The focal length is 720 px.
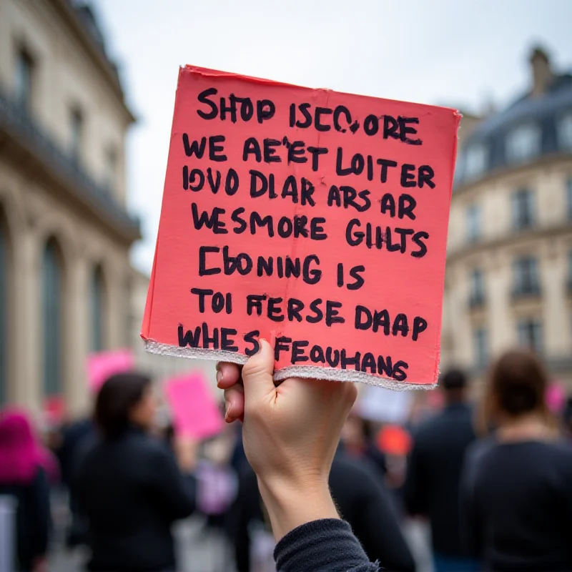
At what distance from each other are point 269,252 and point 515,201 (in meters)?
36.1

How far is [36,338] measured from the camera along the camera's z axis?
16062mm

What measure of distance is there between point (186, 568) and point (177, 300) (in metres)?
7.51

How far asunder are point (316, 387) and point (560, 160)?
35673 millimetres

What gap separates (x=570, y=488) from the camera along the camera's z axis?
260 cm

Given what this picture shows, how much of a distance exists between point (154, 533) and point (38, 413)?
524 inches

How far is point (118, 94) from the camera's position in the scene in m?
24.4

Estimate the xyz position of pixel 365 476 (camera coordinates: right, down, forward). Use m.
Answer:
(0.29, 0.71, 2.69)

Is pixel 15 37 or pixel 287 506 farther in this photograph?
pixel 15 37

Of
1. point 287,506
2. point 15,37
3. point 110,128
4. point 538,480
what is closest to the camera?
point 287,506

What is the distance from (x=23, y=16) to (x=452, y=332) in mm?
27698

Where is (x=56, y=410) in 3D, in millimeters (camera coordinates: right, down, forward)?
(-4419, 2385, 13852)

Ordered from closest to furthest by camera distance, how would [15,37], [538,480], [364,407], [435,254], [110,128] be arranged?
1. [435,254]
2. [538,480]
3. [364,407]
4. [15,37]
5. [110,128]

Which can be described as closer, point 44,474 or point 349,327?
point 349,327

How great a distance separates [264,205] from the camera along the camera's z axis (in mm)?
1433

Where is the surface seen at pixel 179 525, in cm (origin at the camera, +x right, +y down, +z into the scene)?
(-171, 383, 1152)

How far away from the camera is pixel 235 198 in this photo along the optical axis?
1439 mm

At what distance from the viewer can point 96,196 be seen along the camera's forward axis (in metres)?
20.8

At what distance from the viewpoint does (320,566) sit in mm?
1141

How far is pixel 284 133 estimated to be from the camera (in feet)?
4.69

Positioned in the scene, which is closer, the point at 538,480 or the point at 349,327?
the point at 349,327

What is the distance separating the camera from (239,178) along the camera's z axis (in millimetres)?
1446

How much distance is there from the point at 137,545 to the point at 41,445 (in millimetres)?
8790
